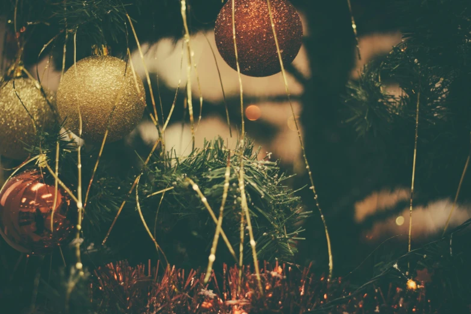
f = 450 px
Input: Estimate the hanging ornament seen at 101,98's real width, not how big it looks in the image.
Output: 7.7 cm.
